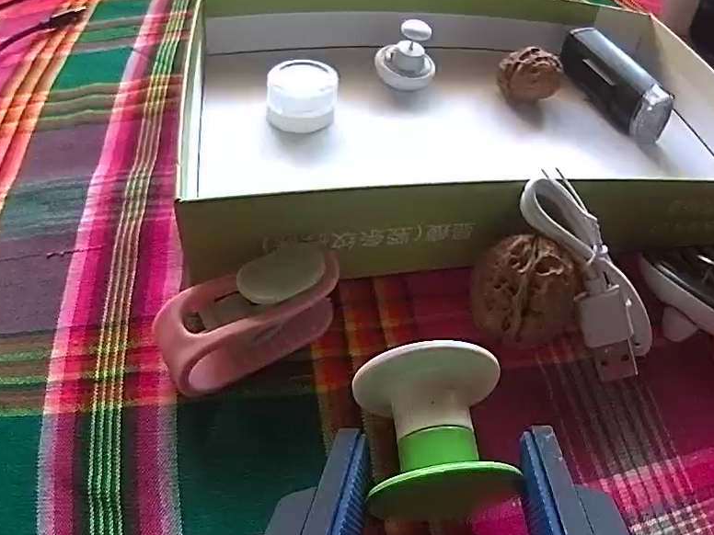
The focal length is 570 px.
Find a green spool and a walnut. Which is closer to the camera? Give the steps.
Green spool: at (434, 429), depth ≈ 11.3 cm
Walnut: at (523, 290), depth ≈ 14.0 cm
Compare the depths: 11.3 < 14.0
Closer: green spool
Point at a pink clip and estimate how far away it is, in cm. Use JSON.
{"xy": [241, 314], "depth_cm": 12.7}
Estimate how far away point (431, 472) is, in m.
0.10
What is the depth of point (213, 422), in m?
0.13
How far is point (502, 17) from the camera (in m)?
0.26
